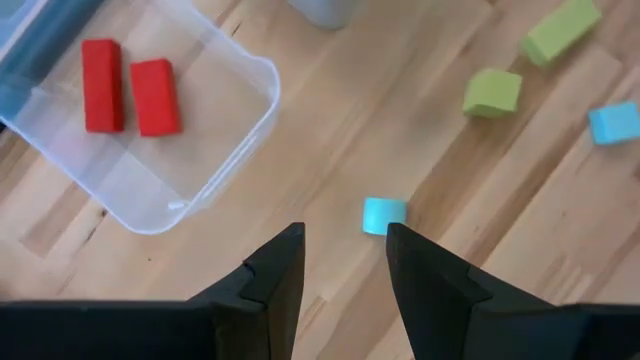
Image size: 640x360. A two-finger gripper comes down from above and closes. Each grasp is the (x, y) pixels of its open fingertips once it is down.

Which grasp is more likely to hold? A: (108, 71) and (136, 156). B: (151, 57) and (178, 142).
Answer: B

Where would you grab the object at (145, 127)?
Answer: [[129, 105], [190, 97]]

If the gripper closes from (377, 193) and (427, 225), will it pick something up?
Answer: No

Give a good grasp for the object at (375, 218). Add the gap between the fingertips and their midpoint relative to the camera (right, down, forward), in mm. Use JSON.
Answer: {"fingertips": [[373, 176], [391, 248]], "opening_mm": 65, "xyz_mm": [53, 25, 282]}

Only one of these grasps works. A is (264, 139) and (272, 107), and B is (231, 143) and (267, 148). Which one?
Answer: B

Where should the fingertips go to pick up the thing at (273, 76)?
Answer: [[237, 130], [276, 144]]

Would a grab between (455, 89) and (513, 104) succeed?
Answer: Yes

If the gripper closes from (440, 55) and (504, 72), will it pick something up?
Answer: No

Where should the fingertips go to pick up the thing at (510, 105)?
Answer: [[446, 77], [527, 101]]

